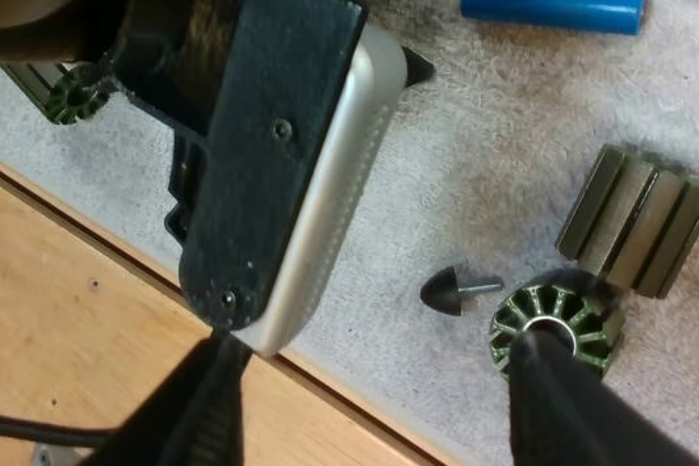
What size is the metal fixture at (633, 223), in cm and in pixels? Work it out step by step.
Physical span ~ 4.0 cm
Edges: (605, 279), (662, 168)
Apparent span = sqrt((662 - 605)**2 + (279 - 168)**2) = 125 px
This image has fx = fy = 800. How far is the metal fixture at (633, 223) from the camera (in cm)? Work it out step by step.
Depth = focal length * physical span / apparent span = 800 * 4.0 / 125 = 25.6 cm
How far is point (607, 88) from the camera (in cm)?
29.6
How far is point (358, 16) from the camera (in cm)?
15.8
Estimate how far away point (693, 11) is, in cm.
28.3
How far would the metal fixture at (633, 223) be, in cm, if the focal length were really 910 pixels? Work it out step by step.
Depth = focal length * physical span / apparent span = 910 * 4.0 / 125 = 29.1 cm
